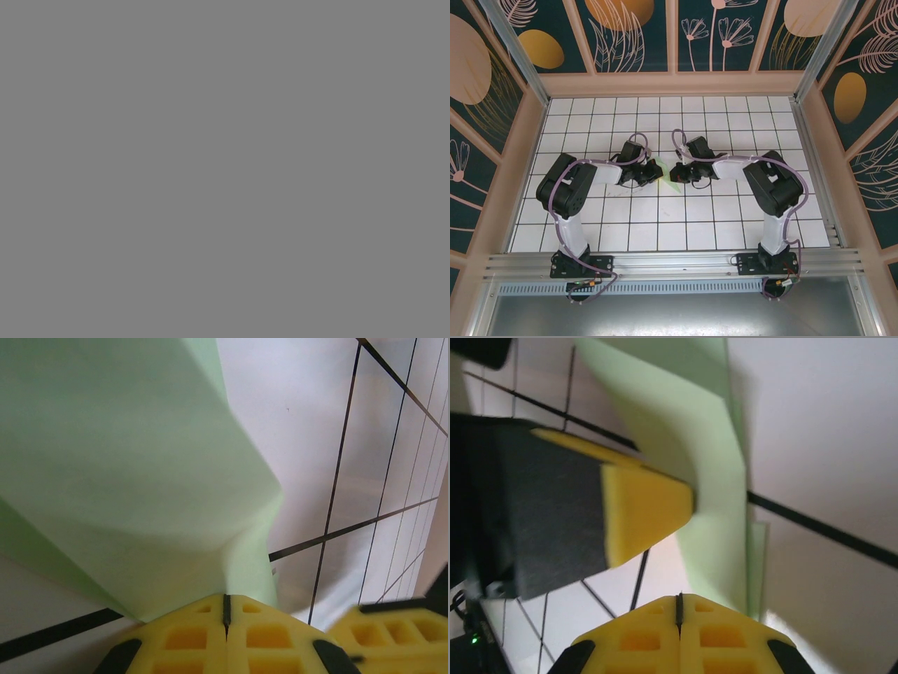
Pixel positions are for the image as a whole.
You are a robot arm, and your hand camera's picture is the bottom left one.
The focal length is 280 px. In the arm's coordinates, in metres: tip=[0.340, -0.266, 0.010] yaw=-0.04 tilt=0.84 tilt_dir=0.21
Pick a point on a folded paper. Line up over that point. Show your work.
Folded paper: at (140, 479)
Spot straight below the gripper: (220, 604)
Gap right in the image ≈ -0.026 m
Gap up in the image ≈ 0.048 m
Image right, in the arm's axes = (cos(yaw), sin(yaw)) = (cos(-0.04), sin(-0.04)) = (0.999, -0.040)
Image up, in the arm's axes = (-sin(yaw), cos(yaw)) = (0.040, 0.999)
Move = gap right × image right + gap up × image up = -0.026 × (0.999, -0.040) + 0.048 × (0.040, 0.999) = (-0.024, 0.049) m
Goal = tip + move = (0.340, -0.266) + (-0.024, 0.049) = (0.316, -0.217) m
Length of the move = √((-0.024)² + 0.049²) = 0.055 m
Lined up before moving (within 0.02 m)? 0.055 ≥ 0.02, so no
